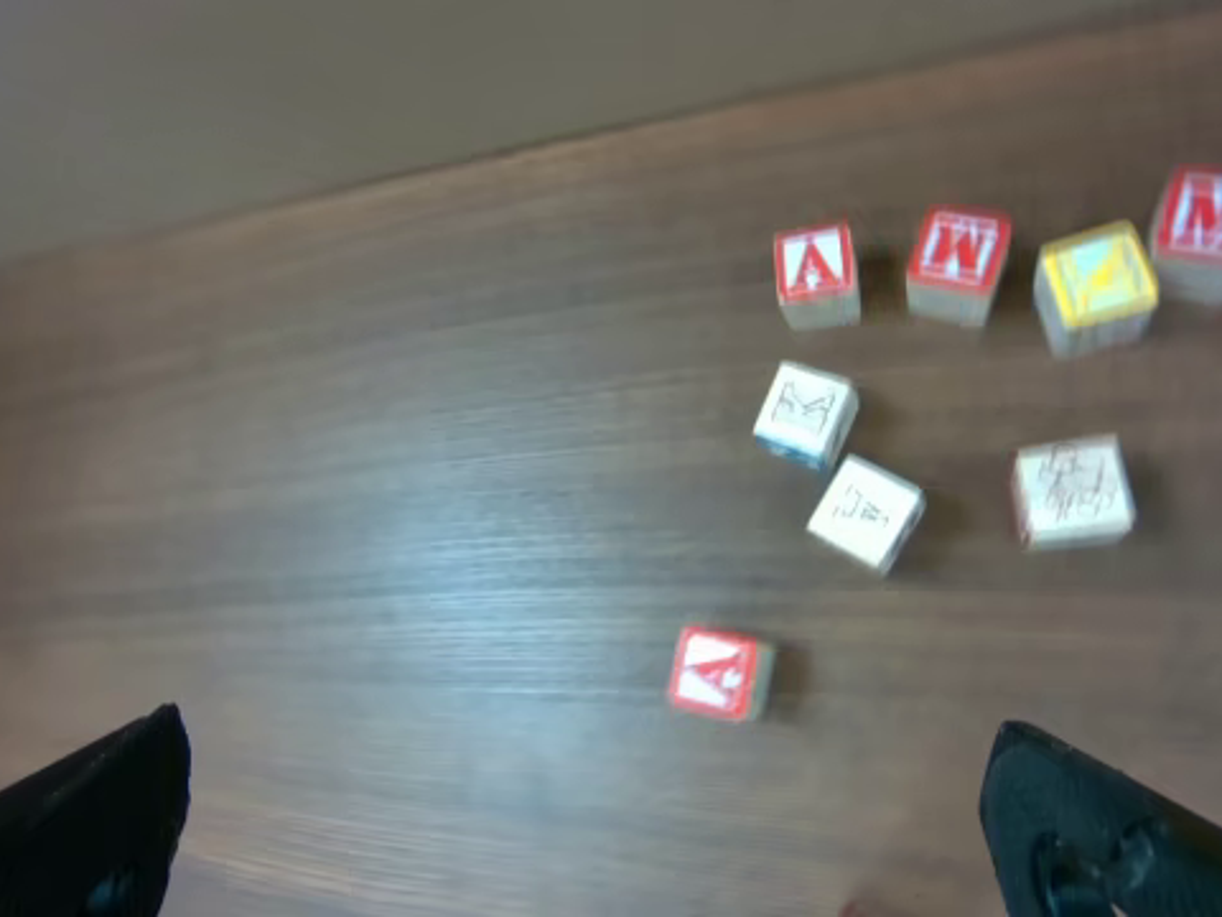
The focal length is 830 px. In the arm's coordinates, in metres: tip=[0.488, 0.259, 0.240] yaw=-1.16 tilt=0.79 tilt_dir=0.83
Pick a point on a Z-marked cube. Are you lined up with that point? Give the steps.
Z-marked cube: pixel (1093, 276)
Where the gripper would land, going straight down: (835, 712)
Gap right in the picture ≈ 0.104 m
Gap up in the picture ≈ 0.150 m
Picture right, in the arm's axes = (cos(yaw), sin(yaw)) = (cos(-1.16), sin(-1.16)) = (0.399, -0.917)
Picture up, in the arm's axes = (-sin(yaw), cos(yaw)) = (0.917, 0.399)
Move = gap right × picture right + gap up × picture up = 0.104 × (0.399, -0.917) + 0.150 × (0.917, 0.399) = (0.179, -0.036) m
Target = tip + move = (0.488, 0.259) + (0.179, -0.036) = (0.667, 0.223) m
Length of the move = √(0.179² + (-0.036)²) = 0.183 m
Lined up (within 0.02 m)? 0.183 ≥ 0.02, so no
